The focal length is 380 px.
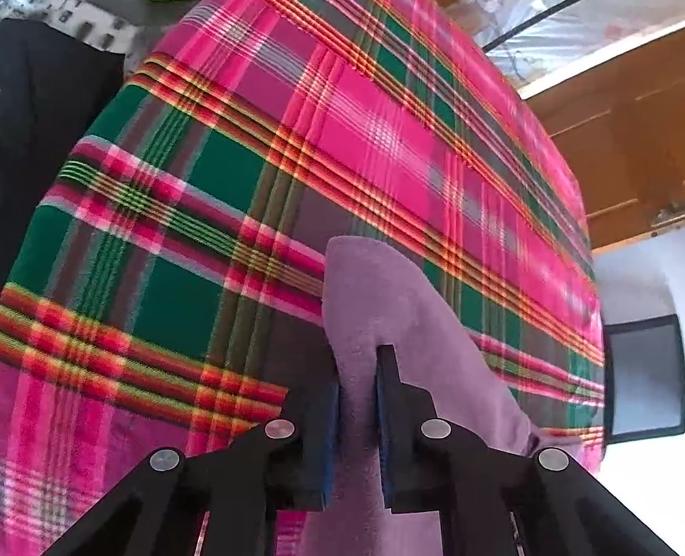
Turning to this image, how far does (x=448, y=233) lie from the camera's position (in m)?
0.303

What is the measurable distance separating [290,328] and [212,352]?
0.044m

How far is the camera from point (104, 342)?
13.2 cm

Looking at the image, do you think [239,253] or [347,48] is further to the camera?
[347,48]

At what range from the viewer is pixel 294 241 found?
0.205 meters

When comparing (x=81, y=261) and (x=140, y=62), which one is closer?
(x=81, y=261)

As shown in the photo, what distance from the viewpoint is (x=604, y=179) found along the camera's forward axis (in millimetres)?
1150

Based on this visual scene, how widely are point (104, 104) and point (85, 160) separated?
0.145 meters

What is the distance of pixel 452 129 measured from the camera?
354 mm

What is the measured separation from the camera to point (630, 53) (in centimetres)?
119.4

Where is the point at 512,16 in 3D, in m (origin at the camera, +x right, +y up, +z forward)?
(0.779, 1.204, 1.301)

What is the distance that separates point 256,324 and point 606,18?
6.582 ft

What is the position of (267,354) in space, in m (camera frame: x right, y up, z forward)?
(-0.037, -0.038, 0.180)

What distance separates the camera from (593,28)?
3.946 ft

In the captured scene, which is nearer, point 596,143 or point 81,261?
point 81,261

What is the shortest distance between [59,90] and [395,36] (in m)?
0.324

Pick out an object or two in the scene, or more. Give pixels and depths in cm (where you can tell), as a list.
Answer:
- purple garment (395, 314)
- black chair (645, 375): 95.4 cm

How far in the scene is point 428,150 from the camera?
31.3 cm
